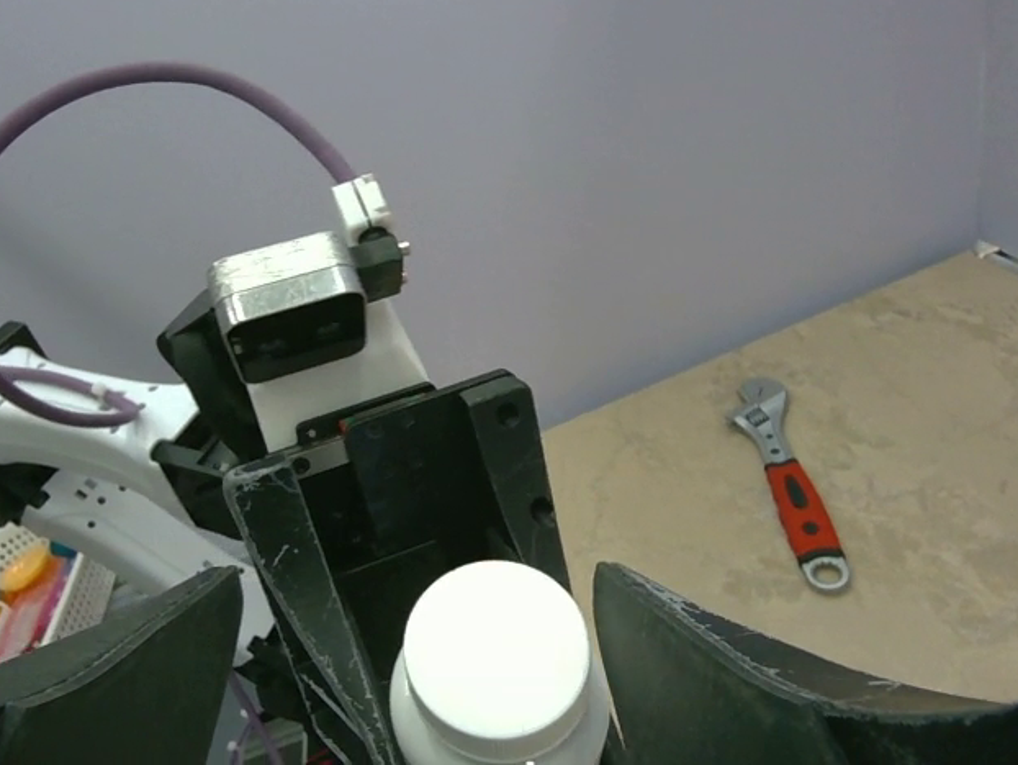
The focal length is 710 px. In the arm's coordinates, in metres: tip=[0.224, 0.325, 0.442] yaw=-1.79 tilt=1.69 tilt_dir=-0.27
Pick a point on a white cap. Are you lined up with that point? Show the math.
White cap: at (495, 649)
Going straight down, the gripper lands at: (440, 601)
Gap right in the picture ≈ 0.010 m
Gap up in the picture ≈ -0.012 m
Picture right, in the arm's axes = (cos(yaw), sin(yaw)) = (cos(-1.79), sin(-1.79)) = (-0.217, -0.976)
Picture up, in the arm's axes = (-sin(yaw), cos(yaw)) = (0.976, -0.217)
Move = gap right × picture right + gap up × picture up = 0.010 × (-0.217, -0.976) + (-0.012) × (0.976, -0.217) = (-0.014, -0.007) m
Target = tip + move = (0.224, 0.325) + (-0.014, -0.007) = (0.210, 0.318) m
Distance to move = √((-0.014)² + (-0.007)²) = 0.016 m
Lined up (within 0.02 m)? 0.016 < 0.02, so yes
